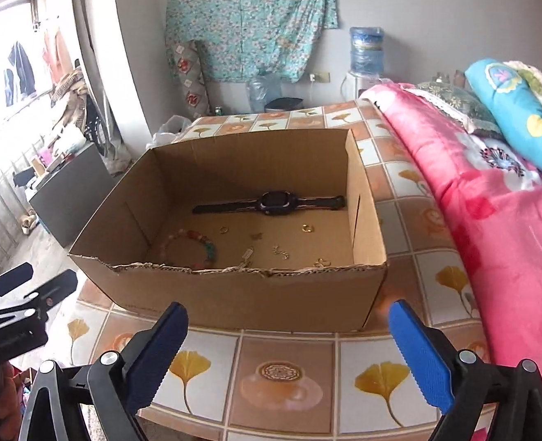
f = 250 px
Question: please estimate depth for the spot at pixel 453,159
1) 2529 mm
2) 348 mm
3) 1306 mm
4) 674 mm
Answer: 2)

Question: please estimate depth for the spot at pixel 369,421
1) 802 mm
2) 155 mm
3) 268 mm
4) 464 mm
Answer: 2)

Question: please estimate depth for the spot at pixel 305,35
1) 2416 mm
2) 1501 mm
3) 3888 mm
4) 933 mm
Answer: 2)

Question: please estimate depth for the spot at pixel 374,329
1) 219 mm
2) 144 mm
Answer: 1)

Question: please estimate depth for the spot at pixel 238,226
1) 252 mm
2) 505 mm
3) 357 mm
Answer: 3)

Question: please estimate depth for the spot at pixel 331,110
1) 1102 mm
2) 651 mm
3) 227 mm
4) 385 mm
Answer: 2)

